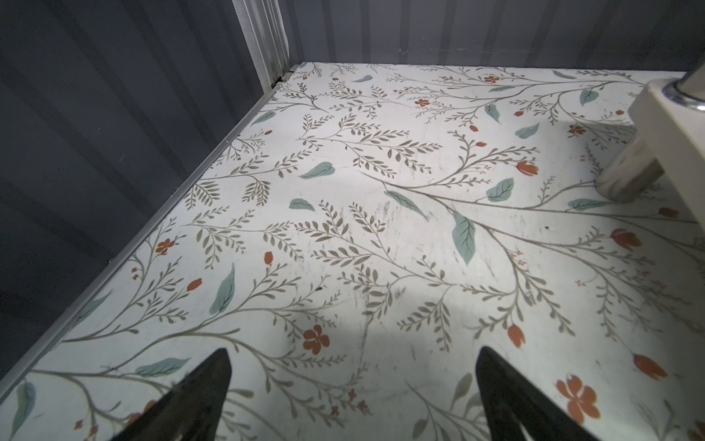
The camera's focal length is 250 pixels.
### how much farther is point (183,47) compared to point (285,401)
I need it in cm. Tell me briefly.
From the viewpoint, point (183,47) is farther than point (285,401) by approximately 16.0 cm.

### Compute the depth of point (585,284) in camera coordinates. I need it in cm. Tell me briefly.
In this image, the depth of point (585,284) is roughly 14.3 cm.

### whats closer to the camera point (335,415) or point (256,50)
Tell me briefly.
Comparing how far point (335,415) and point (256,50) are from the camera, the nearer is point (335,415).

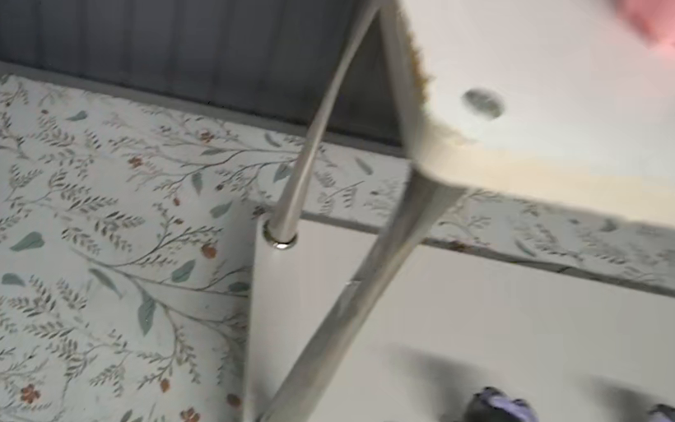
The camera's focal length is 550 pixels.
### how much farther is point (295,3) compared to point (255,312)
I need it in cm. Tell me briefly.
From the viewpoint, point (295,3) is farther than point (255,312) by approximately 14.9 cm.

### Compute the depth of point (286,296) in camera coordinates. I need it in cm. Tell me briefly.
In this image, the depth of point (286,296) is roughly 46.3 cm.

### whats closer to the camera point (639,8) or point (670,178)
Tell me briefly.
Comparing how far point (639,8) and point (670,178) are from the camera, the nearer is point (670,178).

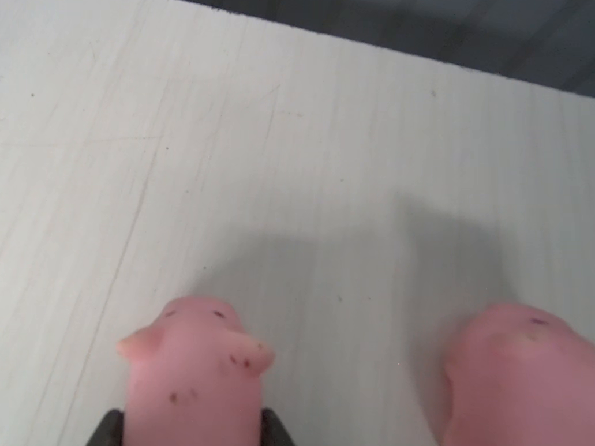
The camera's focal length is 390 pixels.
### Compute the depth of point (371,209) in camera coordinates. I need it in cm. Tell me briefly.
In this image, the depth of point (371,209) is roughly 13.6 cm.

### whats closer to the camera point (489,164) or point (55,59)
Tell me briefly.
Comparing how far point (489,164) and point (55,59) are from the camera, the nearer is point (55,59).

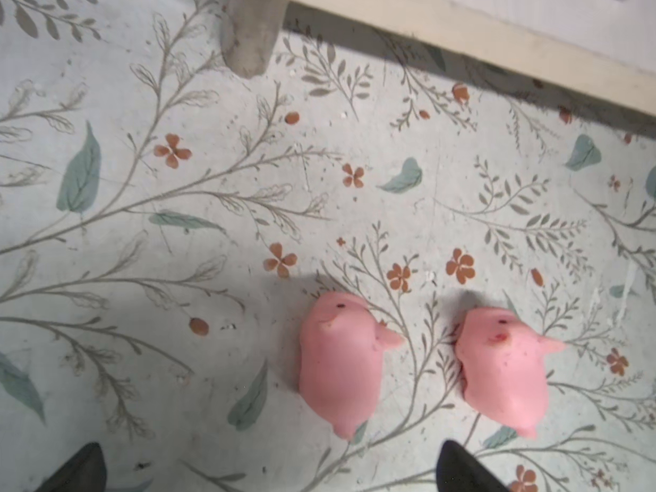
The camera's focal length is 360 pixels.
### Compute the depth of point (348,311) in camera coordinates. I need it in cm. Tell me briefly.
In this image, the depth of point (348,311) is roughly 13.3 cm.

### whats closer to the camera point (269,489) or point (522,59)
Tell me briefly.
Comparing how far point (269,489) and point (522,59) are from the camera, the nearer is point (269,489).

